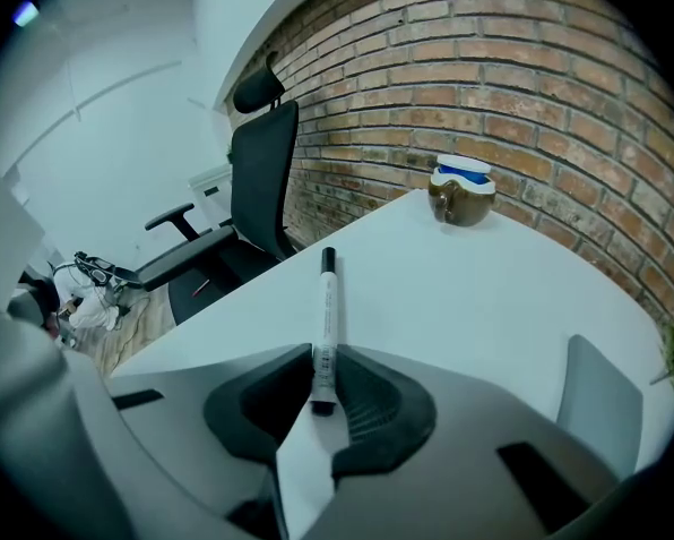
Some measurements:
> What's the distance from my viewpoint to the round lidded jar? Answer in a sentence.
Relative to the camera, the round lidded jar sits at a depth of 177 millimetres.
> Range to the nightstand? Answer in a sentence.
This photo doesn't show any nightstand.
